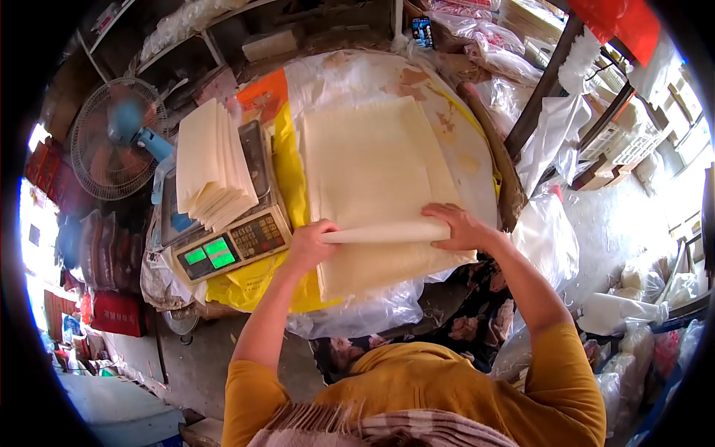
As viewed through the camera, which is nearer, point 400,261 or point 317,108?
point 400,261

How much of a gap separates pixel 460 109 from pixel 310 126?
1.440 feet

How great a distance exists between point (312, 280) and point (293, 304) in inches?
2.77

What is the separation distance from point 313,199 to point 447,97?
51.7cm

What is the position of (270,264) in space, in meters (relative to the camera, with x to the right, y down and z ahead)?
(-0.220, 0.099, 0.460)

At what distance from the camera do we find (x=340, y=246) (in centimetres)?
44.1

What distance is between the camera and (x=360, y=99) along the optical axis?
23.95 inches

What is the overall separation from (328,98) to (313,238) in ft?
1.451

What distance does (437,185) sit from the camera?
502 millimetres

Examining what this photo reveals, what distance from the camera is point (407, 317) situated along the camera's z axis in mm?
494

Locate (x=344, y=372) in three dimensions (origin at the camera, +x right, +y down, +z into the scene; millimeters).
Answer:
(-64, 361, 450)

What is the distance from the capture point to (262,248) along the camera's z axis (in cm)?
44.7

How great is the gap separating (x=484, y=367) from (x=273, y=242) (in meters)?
0.584

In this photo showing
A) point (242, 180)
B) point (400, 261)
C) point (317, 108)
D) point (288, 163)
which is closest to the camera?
point (242, 180)

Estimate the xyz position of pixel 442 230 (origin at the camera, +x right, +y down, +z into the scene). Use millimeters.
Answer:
(129, 20, 403)

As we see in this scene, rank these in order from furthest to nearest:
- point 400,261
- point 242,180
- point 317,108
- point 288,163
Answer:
point 317,108 > point 288,163 > point 400,261 > point 242,180

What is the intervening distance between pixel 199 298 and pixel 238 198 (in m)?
0.347

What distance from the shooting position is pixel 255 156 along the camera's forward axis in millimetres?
450

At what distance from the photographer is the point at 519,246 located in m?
0.721

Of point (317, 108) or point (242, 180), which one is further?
point (317, 108)

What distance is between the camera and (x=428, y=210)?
446mm

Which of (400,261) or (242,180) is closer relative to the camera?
(242,180)

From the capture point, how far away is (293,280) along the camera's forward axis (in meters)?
0.361
